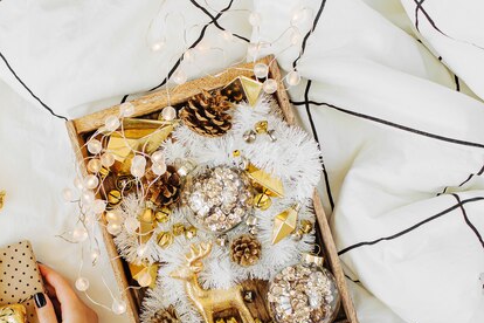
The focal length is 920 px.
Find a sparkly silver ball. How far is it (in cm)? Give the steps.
Position in the image: (216, 198)
Edge pixels: (182, 205), (250, 191)
Span in the image = sqrt((250 - 182)^2 + (205 - 191)^2) = 69 px
True span: about 8.4 cm
Depth = focal length * true span / span in the image = 920 * 8.4 / 69 = 112.0 cm
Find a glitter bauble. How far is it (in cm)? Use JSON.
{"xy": [303, 296], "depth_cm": 110.8}
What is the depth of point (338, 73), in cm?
112.3
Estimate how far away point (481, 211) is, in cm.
111.9
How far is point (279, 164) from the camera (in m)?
1.118
